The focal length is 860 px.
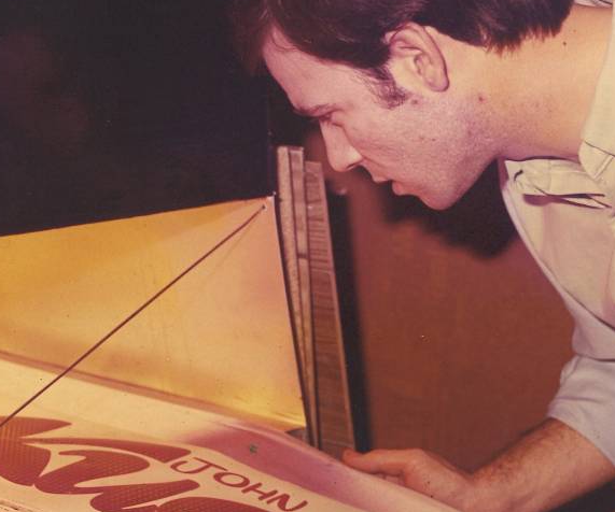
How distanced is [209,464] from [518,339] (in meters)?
0.43

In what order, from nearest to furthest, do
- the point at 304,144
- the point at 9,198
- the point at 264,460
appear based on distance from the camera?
1. the point at 9,198
2. the point at 264,460
3. the point at 304,144

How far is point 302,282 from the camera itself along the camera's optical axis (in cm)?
102

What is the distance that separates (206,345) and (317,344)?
0.14 meters

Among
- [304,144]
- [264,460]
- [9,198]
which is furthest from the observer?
[304,144]

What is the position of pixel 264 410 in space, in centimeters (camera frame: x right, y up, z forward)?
(-5, -18, 101)

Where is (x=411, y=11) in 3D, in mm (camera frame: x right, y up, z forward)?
(91, 211, 752)

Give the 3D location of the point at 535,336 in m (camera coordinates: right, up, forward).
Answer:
(0.28, -0.10, 1.04)

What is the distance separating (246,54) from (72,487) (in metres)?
0.45

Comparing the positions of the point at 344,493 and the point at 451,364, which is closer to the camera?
the point at 344,493

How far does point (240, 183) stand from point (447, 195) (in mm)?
233

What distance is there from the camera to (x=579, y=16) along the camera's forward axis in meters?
0.79

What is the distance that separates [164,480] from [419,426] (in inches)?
17.7

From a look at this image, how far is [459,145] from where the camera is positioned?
84 centimetres

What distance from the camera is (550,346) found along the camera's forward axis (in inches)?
40.7

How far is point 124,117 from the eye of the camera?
817mm

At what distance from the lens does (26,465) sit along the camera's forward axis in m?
0.82

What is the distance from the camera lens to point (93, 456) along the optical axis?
854 millimetres

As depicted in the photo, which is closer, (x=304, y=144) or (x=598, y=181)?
(x=598, y=181)

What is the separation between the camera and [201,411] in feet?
3.15

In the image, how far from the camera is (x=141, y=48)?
32.1 inches

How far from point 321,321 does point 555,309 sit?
0.93ft

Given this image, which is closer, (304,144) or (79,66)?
(79,66)
